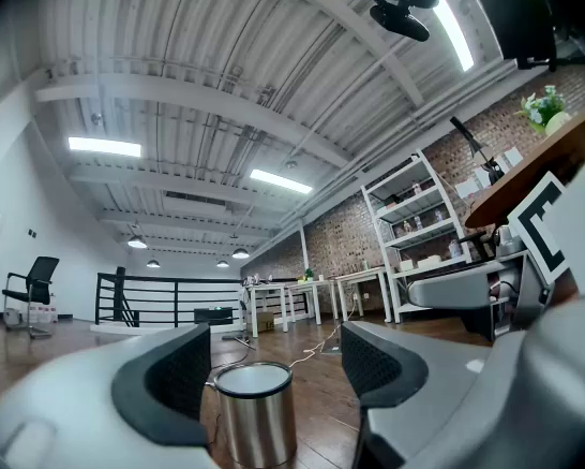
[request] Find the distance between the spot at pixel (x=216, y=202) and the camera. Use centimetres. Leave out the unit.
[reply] 355.2
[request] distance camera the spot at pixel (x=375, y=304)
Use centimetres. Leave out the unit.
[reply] 251.8
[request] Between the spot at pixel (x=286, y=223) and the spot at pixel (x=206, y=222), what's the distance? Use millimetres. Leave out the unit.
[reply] 2427
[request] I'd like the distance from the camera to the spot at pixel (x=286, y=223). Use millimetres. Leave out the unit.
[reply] 4674
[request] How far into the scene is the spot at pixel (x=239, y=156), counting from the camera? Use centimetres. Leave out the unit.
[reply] 267.4
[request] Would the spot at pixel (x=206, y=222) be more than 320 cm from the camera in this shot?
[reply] yes
